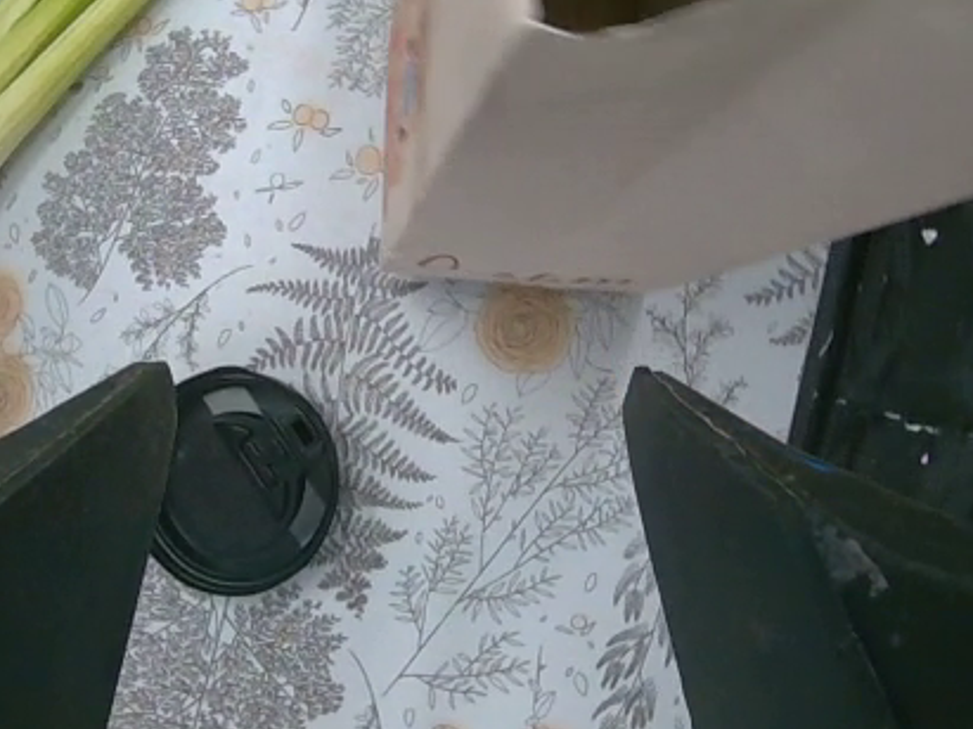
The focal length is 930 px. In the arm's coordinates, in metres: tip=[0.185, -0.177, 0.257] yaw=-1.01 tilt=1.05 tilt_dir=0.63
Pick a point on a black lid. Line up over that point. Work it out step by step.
Black lid: pixel (254, 476)
Going straight down, the gripper lands at: (474, 417)
Gap right in the picture ≈ -0.091 m
Gap up in the picture ≈ -0.026 m
Picture right, in the arm's axes = (cos(yaw), sin(yaw)) = (cos(-1.01), sin(-1.01)) = (0.532, -0.847)
Picture up, in the arm's axes = (-sin(yaw), cos(yaw)) = (0.847, 0.532)
Move = gap right × picture right + gap up × picture up = -0.091 × (0.532, -0.847) + (-0.026) × (0.847, 0.532) = (-0.070, 0.063) m
New position = tip + move = (0.185, -0.177) + (-0.070, 0.063) = (0.115, -0.114) m
Distance to move = √((-0.070)² + 0.063²) = 0.094 m
Lined up before the move (within 0.02 m)? 0.094 ≥ 0.02, so no
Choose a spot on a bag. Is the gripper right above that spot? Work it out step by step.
Bag: pixel (933, 20)
Going straight down, the gripper lands at: (474, 417)
Gap right in the picture ≈ 0.076 m
Gap up in the picture ≈ 0.050 m
Picture right, in the arm's axes = (cos(yaw), sin(yaw)) = (cos(-1.01), sin(-1.01)) = (0.532, -0.847)
Picture up, in the arm's axes = (-sin(yaw), cos(yaw)) = (0.847, 0.532)
Move = gap right × picture right + gap up × picture up = 0.076 × (0.532, -0.847) + 0.050 × (0.847, 0.532) = (0.083, -0.038) m
New position = tip + move = (0.185, -0.177) + (0.083, -0.038) = (0.268, -0.215) m
Distance to move = √(0.083² + (-0.038)²) = 0.091 m
Lined up (within 0.02 m)? 0.091 ≥ 0.02, so no
